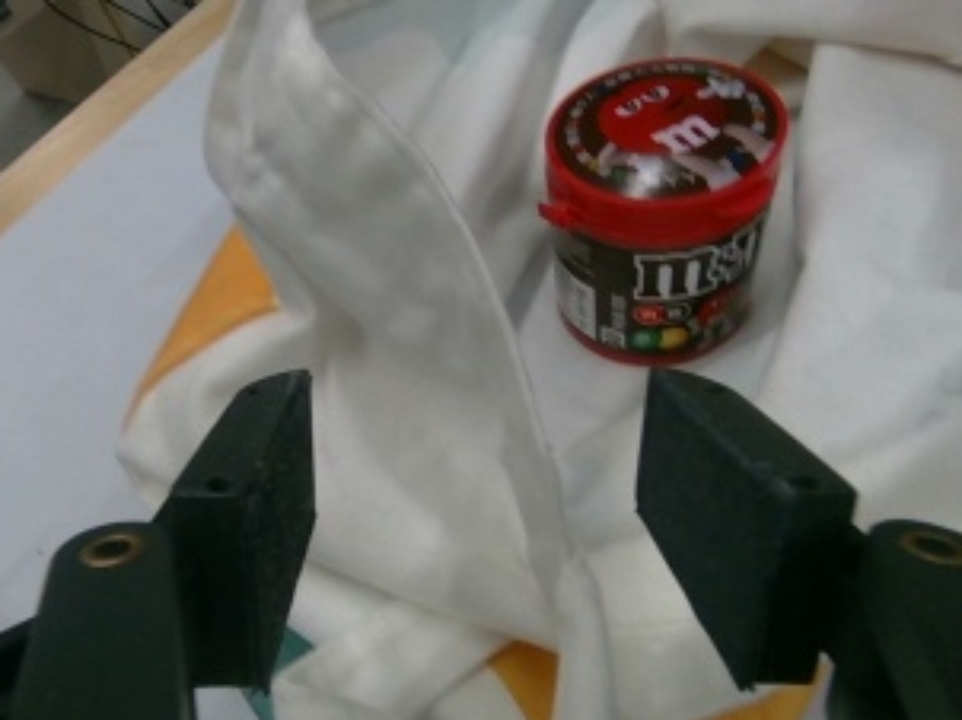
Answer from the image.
true width of the can: 59 mm
depth at the white cloth: 161 mm
length estimate for the can: 91 mm
the can depth estimate: 184 mm
